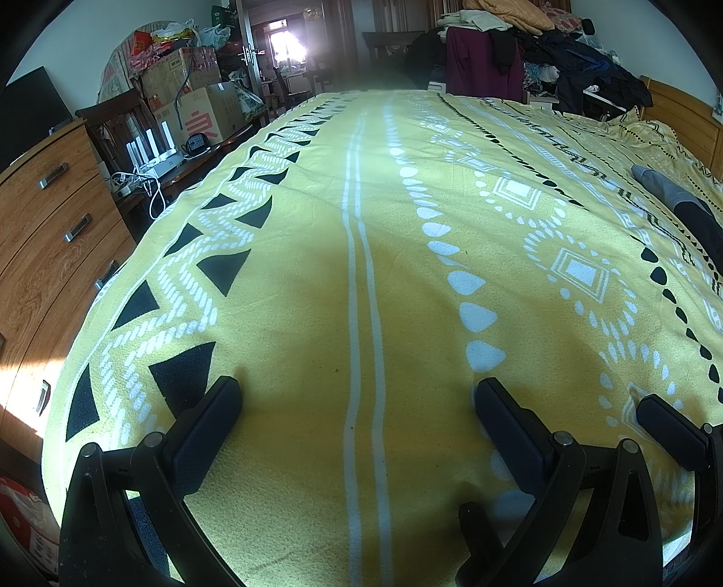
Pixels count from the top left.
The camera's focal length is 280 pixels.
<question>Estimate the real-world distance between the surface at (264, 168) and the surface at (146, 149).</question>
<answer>It's about 1640 mm.</answer>
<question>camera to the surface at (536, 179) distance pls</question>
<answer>Approximately 255 mm.</answer>
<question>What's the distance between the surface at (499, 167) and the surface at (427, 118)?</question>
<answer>approx 306 mm</answer>
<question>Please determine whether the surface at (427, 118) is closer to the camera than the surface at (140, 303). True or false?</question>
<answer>false</answer>
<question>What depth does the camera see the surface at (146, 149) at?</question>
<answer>Roughly 1162 mm from the viewpoint.</answer>
